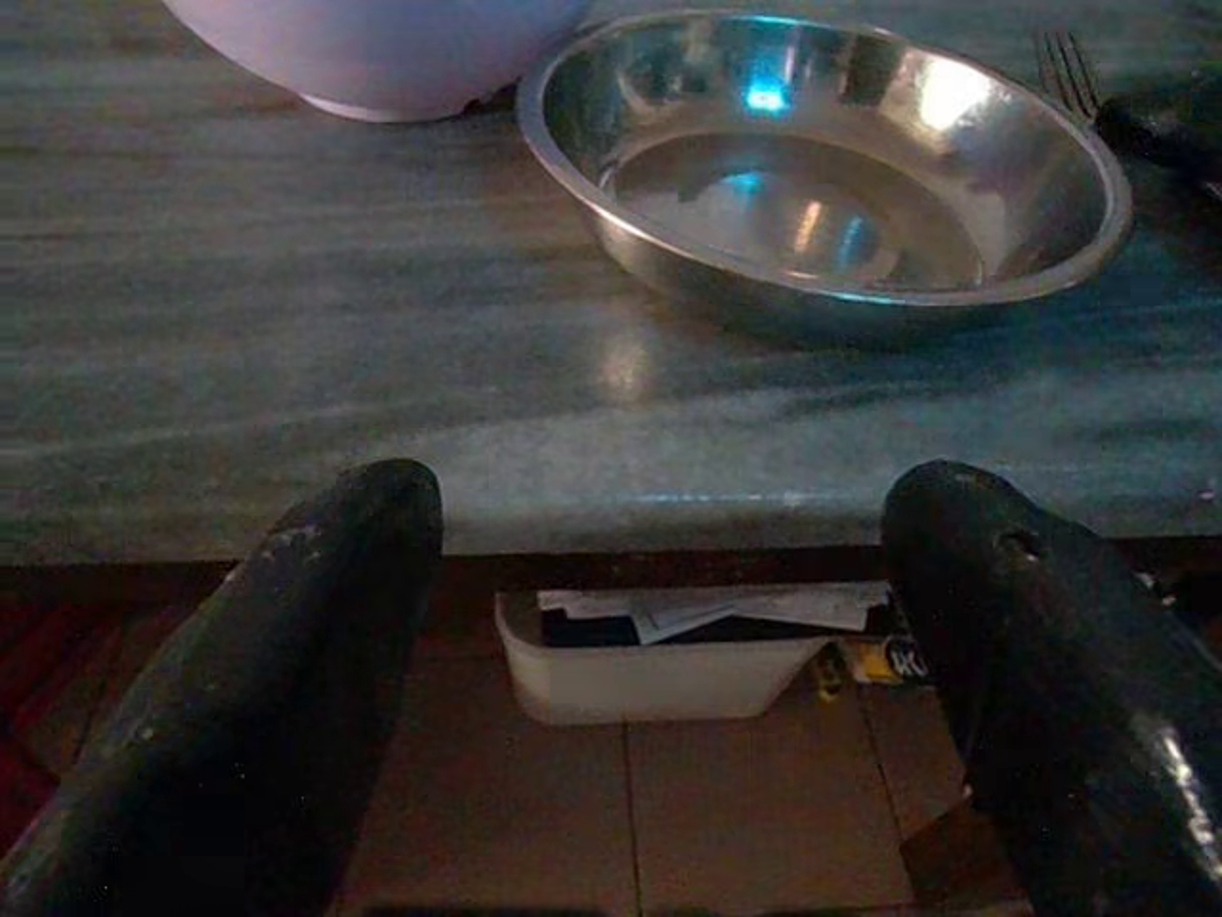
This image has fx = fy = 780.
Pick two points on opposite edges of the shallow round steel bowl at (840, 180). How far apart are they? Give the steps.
Physical span ~ 14.1 cm
Edge pixels: (529, 141), (1129, 217)
Span in the image = sqrt((1129 - 529)**2 + (217 - 141)**2) = 605 px
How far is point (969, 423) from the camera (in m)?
0.168
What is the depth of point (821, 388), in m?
0.172
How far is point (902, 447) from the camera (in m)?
0.163
